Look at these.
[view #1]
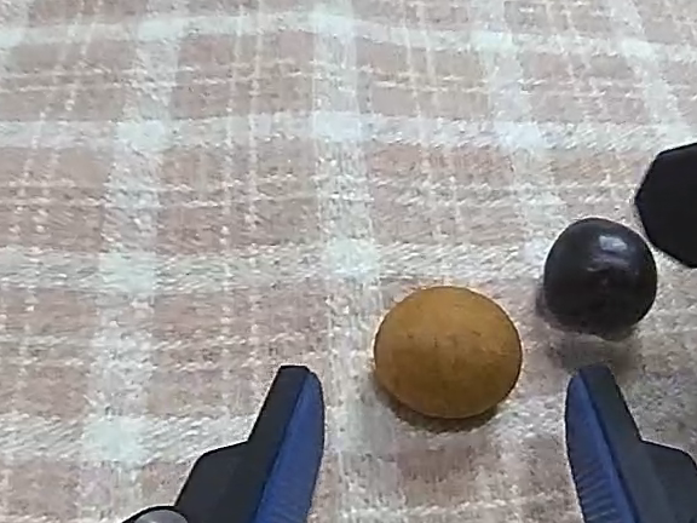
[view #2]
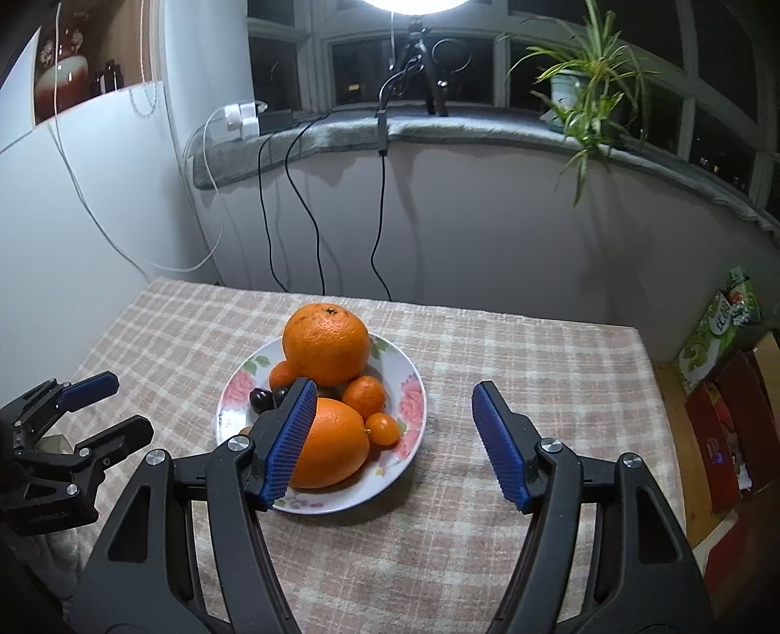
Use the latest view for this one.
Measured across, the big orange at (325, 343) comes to 7 centimetres.
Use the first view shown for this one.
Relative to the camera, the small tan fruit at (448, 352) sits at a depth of 13 centimetres.
